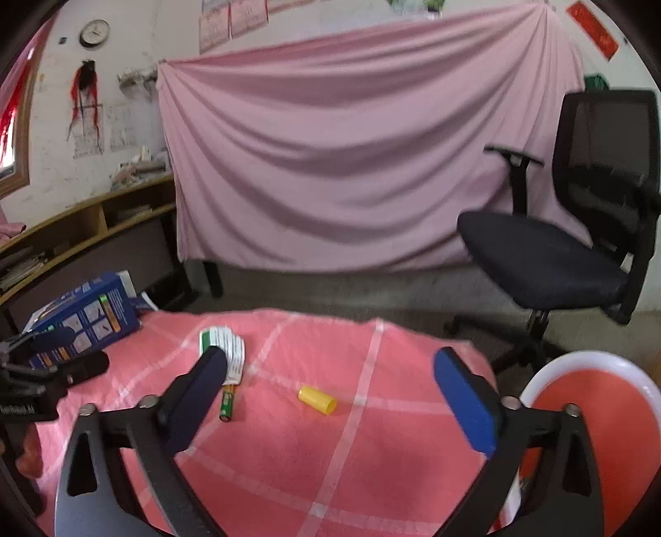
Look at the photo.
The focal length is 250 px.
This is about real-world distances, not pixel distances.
The segment joining the spot at (305, 161) and the spot at (260, 151) has a length of 193 mm.
Between the spot at (419, 388) and the spot at (448, 78), the greater distance from the camera belongs to the spot at (448, 78).
The camera is separated from the spot at (260, 151) by 882 mm.
The spot at (345, 196) has a depth from the camera of 892 mm.
The spot at (327, 173) sits 875 mm from the camera.
Seen from the camera, the spot at (329, 248) lies at a depth of 987 mm.
Measured point to point, the spot at (329, 248) and the spot at (327, 173) are 289 mm apart.
